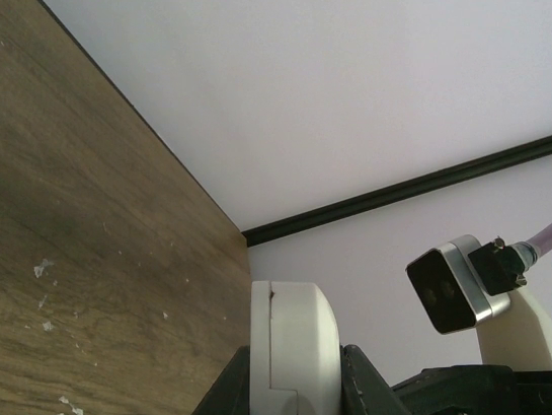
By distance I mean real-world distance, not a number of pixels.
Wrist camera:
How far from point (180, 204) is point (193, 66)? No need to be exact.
20 centimetres.
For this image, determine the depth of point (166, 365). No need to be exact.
43 centimetres.
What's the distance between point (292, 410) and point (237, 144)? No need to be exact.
66 centimetres.
